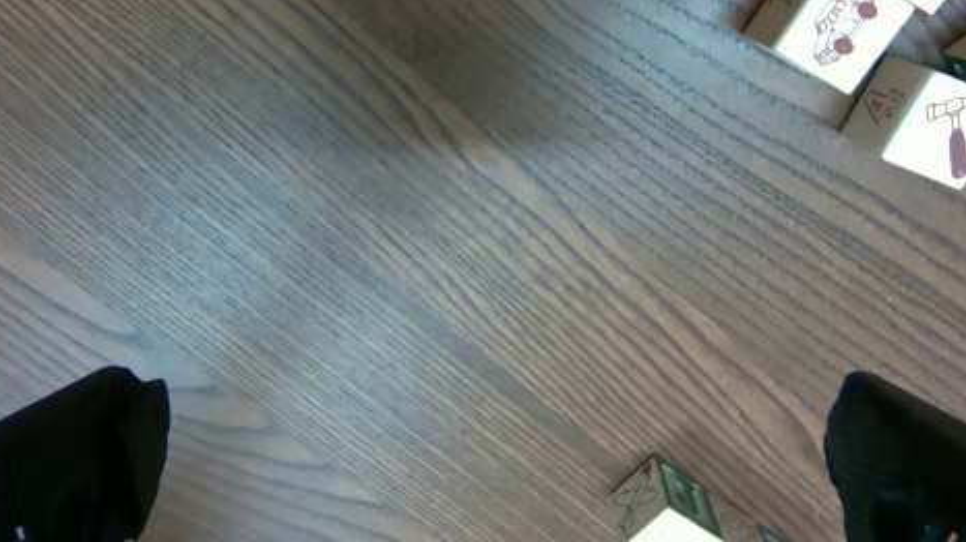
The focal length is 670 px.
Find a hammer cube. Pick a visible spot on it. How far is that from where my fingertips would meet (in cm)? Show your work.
Where the fingertips would meet: pixel (467, 409), depth ≈ 9.5 cm
Hammer cube: pixel (929, 118), depth ≈ 20.7 cm
Ahead = object depth - fingertip depth = 20.7 - 9.5 = 11.2 cm
Right of the fingertips ≈ 14.3 cm
Down from the fingertips ≈ -5.0 cm
Total distance = √(ahead² + right² + down²) = √(11.2² + 14.3² + (-5.0)²) = 18.8 cm
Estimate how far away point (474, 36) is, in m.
0.233
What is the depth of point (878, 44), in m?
0.199
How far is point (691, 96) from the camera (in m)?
0.237
